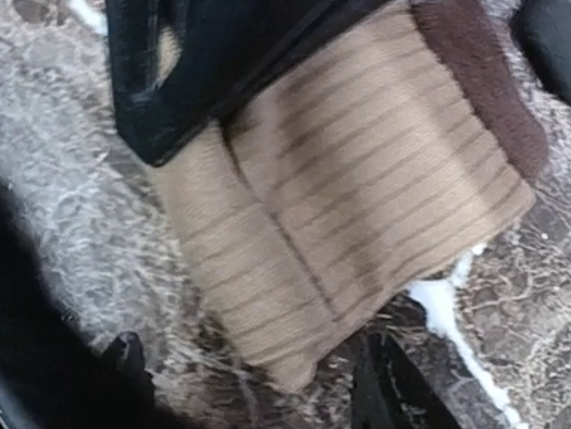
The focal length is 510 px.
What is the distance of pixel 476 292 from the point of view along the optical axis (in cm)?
15.8

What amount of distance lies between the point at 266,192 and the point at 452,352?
79mm

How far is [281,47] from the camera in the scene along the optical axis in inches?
3.52

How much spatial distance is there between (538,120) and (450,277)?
0.070 meters

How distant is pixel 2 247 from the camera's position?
0.405 ft

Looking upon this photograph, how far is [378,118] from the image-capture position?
0.459ft

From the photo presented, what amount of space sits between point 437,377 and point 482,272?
0.036 meters

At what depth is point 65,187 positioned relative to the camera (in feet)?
0.425

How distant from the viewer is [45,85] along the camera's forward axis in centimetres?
13.0

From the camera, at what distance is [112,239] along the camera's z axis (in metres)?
0.132

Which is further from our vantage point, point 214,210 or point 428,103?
point 428,103

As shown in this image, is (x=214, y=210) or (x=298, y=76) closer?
(x=214, y=210)

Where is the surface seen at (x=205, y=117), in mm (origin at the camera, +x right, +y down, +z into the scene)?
(-17, -20, 105)

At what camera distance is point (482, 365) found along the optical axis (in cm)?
15.6

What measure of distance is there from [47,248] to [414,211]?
0.330ft

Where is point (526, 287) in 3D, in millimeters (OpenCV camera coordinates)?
(83, 26, 163)

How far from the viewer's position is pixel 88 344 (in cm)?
12.7

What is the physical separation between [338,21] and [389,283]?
0.244ft

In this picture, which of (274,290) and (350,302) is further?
(350,302)

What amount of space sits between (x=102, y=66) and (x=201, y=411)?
0.331ft

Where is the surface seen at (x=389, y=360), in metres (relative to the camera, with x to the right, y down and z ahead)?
(0.015, 0.021, 0.070)
